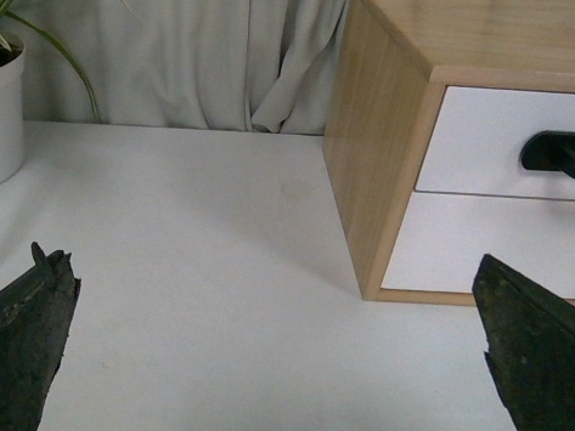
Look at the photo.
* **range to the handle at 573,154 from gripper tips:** 296 mm
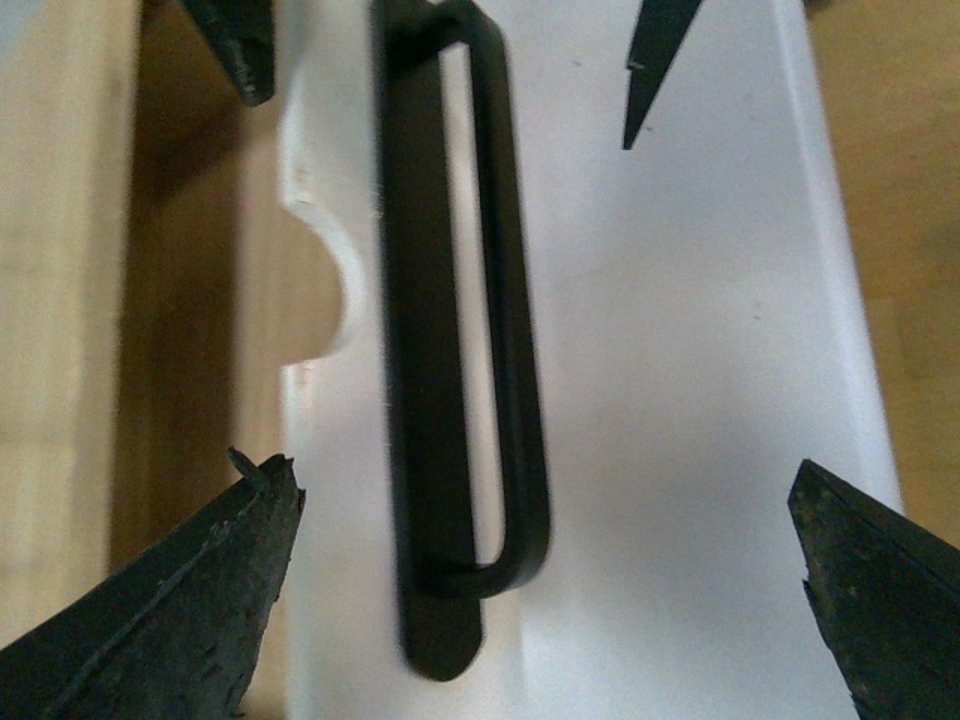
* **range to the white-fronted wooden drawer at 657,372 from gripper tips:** 225 mm
